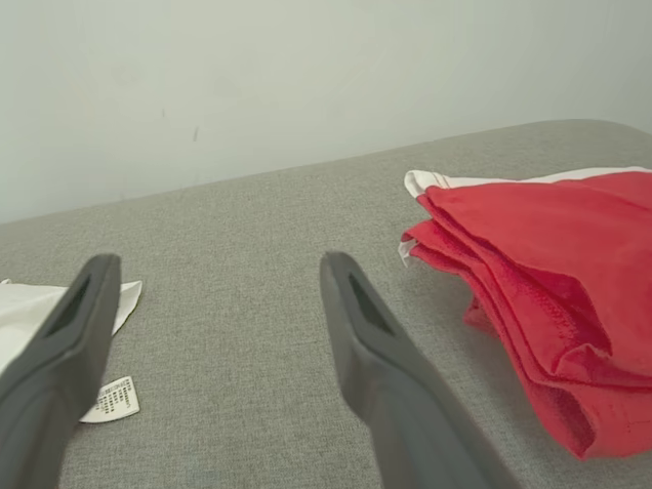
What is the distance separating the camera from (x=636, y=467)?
0.228 m

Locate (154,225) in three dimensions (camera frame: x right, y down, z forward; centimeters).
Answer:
(-14.3, -1.6, 40.8)

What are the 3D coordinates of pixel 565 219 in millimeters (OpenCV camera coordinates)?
(117, -13, 273)

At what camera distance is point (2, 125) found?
556mm

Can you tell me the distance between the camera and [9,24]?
19.60 inches

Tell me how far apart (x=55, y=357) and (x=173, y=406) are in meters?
0.192

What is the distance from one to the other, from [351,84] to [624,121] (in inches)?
13.78

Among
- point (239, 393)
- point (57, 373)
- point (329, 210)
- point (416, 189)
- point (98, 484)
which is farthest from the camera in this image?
point (329, 210)

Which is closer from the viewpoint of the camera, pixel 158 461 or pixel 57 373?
pixel 57 373

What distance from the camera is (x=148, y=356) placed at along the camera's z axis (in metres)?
0.277

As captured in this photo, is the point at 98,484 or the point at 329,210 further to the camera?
the point at 329,210

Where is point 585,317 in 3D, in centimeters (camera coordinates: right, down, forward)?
(9.8, 2.7, 21.4)

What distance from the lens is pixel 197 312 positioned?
0.304 meters

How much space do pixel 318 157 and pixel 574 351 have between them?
47.0 centimetres

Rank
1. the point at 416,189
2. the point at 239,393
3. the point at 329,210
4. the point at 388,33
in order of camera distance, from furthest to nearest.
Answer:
the point at 388,33, the point at 329,210, the point at 416,189, the point at 239,393

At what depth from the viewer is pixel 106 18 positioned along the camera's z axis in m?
0.514

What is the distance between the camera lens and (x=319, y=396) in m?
0.254

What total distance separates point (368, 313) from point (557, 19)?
624 millimetres

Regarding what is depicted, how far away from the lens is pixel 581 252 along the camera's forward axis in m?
0.257

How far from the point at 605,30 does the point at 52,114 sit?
0.655m

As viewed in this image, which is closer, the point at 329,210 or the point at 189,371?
the point at 189,371

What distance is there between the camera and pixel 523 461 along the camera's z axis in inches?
9.02

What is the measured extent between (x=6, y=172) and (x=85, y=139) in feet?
0.389
